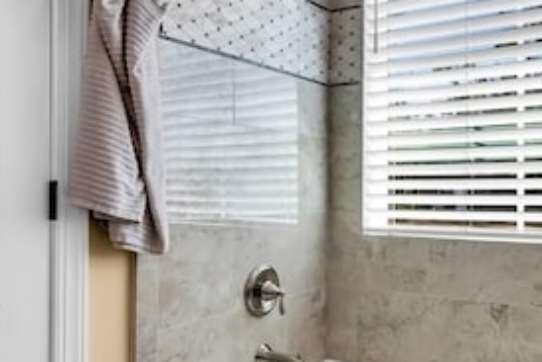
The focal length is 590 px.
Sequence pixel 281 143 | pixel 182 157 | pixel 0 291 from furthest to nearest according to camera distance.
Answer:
pixel 281 143 → pixel 182 157 → pixel 0 291

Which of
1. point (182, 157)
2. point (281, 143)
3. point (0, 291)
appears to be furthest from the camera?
point (281, 143)

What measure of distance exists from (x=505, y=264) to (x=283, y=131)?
0.90 m

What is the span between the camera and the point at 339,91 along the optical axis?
2.35 m

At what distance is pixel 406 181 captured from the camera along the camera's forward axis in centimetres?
222

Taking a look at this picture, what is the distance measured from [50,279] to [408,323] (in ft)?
4.18

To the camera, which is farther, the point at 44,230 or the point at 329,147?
the point at 329,147

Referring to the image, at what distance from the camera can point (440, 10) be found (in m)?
2.13

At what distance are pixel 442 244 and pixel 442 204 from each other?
0.15 m

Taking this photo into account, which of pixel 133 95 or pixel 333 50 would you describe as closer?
pixel 133 95

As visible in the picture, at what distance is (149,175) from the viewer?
1506 mm

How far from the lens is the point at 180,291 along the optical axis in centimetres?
175

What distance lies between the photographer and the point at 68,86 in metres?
1.50

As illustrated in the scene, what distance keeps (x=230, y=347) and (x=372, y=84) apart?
3.68 feet

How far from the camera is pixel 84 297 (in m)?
1.52

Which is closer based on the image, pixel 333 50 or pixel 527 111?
pixel 527 111

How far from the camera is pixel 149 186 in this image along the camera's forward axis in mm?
1510

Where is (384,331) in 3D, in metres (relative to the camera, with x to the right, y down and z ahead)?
(0.44, 0.57, 2.21)

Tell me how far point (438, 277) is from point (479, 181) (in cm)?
38

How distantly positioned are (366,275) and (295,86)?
2.54ft

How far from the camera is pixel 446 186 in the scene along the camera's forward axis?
2.11 meters

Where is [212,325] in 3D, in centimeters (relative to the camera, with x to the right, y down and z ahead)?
(-17, 44, 183)

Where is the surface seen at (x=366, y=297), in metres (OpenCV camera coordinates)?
(0.38, 0.45, 2.26)
